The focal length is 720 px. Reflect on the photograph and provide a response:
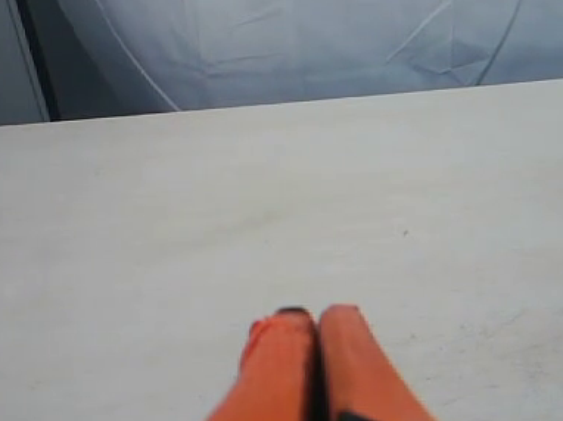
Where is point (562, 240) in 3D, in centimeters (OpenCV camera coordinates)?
(17.9, 1.9, 46.1)

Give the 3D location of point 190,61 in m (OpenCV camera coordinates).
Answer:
(-0.092, -0.152, 0.733)

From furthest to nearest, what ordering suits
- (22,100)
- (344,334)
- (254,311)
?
(22,100), (254,311), (344,334)

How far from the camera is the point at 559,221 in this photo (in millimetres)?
478

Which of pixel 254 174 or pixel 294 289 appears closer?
pixel 294 289

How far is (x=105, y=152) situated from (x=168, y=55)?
155mm

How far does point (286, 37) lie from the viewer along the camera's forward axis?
2.320 ft

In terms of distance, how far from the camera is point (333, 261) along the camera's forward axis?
0.47 m

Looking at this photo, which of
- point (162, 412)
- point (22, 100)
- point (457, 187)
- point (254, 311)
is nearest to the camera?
point (162, 412)

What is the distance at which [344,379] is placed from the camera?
0.304ft

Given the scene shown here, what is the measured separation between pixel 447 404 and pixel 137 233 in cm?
25.5

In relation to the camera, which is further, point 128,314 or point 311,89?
point 311,89

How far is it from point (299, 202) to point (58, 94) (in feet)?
1.99

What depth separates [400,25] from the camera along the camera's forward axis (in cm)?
70.1

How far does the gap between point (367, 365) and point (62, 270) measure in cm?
42.3

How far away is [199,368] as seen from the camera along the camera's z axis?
1.300ft

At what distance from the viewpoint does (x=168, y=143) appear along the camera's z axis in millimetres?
640

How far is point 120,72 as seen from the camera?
2.626 ft

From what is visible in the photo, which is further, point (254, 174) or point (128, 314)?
point (254, 174)

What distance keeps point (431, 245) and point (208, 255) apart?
14.7 cm

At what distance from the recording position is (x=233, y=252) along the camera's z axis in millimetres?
485

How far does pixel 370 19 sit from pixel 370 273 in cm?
33.4

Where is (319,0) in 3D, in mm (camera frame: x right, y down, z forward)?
(36, -202, 686)
